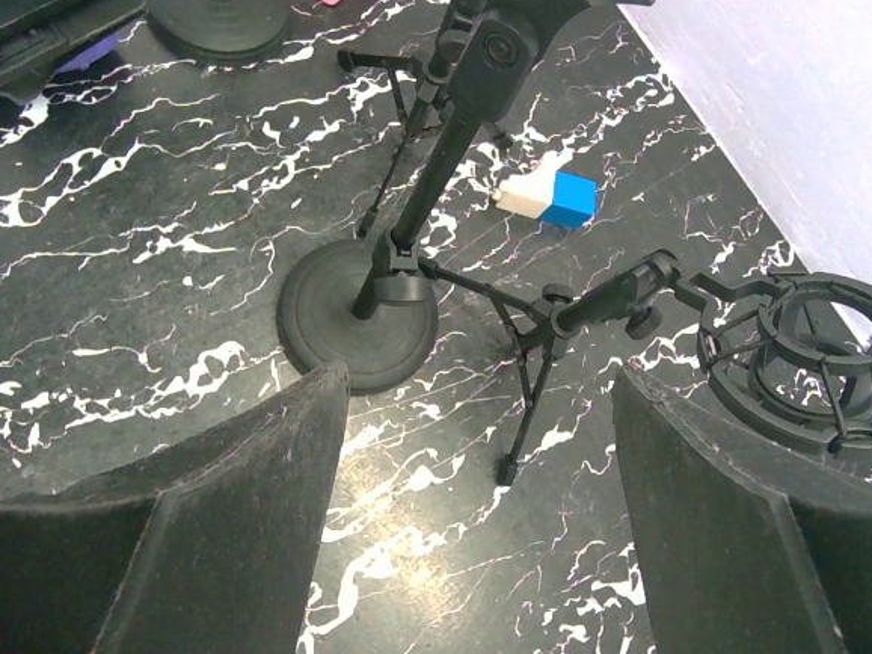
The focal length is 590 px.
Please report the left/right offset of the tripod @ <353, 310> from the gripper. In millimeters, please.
left by 89 mm
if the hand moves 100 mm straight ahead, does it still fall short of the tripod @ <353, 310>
yes
